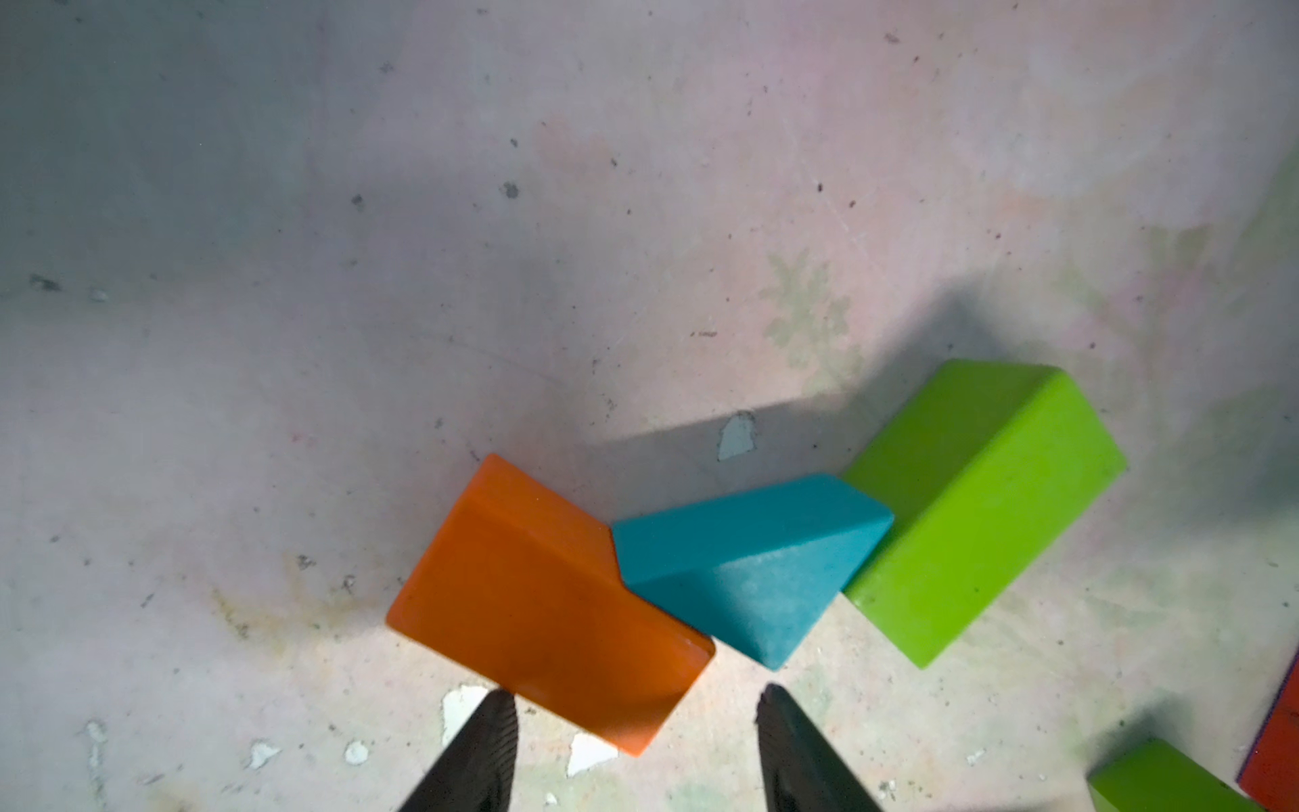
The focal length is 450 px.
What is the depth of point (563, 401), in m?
0.103
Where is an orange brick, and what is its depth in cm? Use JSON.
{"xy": [542, 597], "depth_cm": 8.2}
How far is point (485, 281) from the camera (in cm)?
9.6
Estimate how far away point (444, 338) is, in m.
0.097
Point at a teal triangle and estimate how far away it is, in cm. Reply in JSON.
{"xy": [745, 562], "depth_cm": 8.9}
